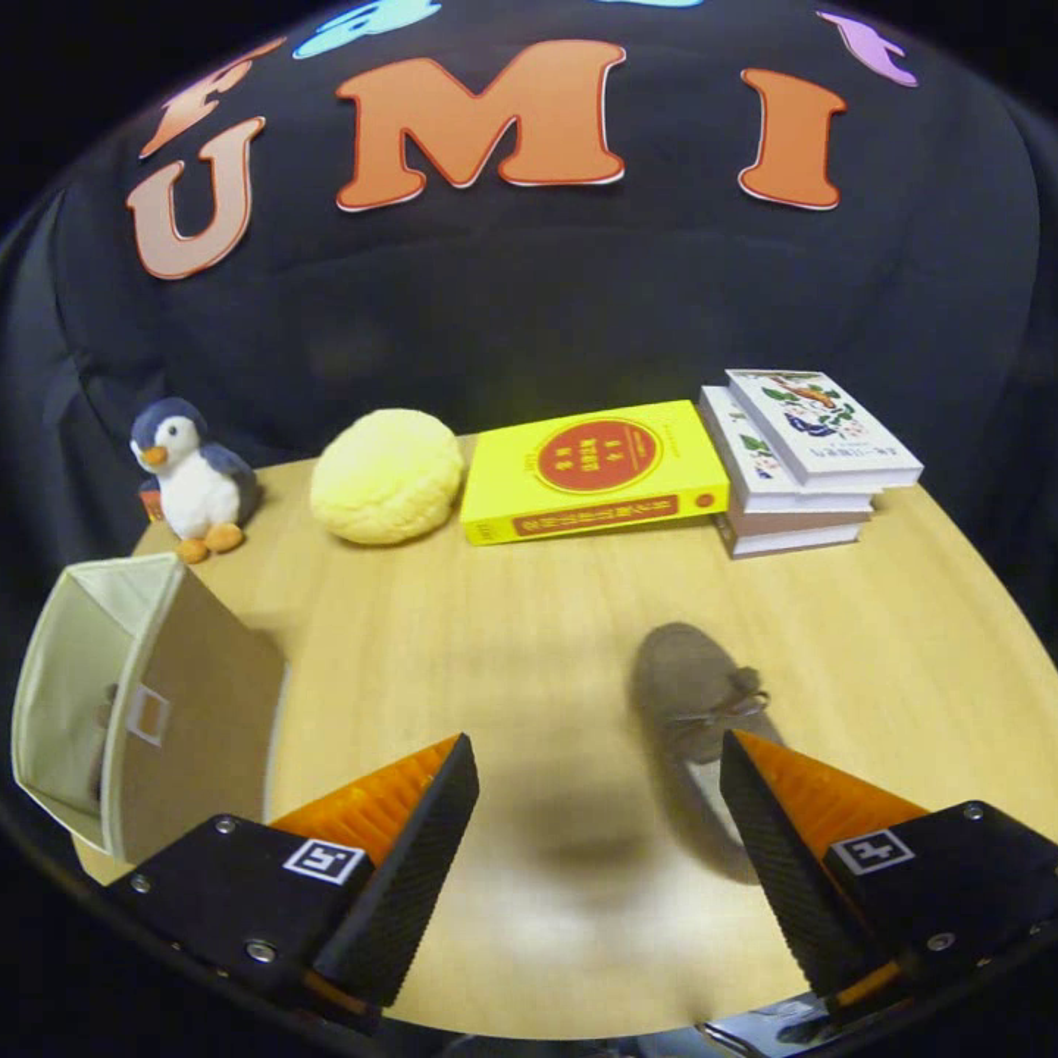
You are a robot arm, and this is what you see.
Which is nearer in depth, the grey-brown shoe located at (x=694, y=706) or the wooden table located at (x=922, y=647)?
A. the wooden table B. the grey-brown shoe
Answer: B.
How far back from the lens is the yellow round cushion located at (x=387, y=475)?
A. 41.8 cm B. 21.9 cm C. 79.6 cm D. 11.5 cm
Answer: A.
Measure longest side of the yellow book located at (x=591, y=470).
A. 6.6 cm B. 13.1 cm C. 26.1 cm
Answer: C.
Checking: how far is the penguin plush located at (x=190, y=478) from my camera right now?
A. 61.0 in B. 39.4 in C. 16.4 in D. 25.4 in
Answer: C.
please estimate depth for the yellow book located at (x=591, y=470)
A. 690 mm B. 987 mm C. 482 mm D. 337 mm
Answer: C.
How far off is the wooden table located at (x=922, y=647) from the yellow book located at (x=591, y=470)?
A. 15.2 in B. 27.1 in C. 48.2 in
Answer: A.
